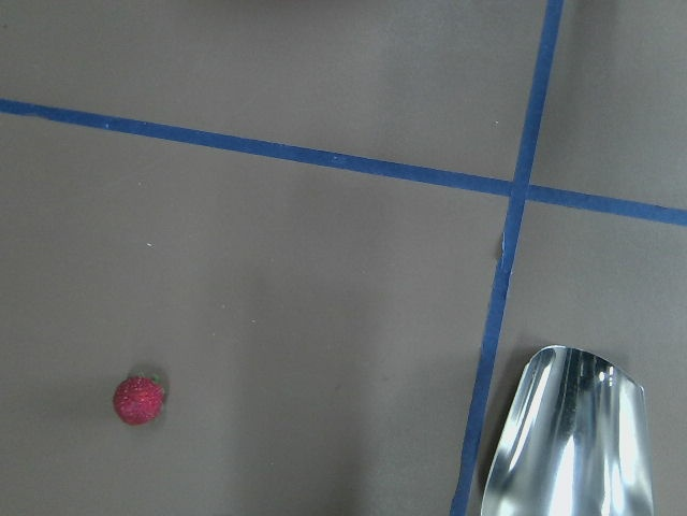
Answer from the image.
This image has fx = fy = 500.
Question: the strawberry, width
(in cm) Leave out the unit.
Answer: 3.1

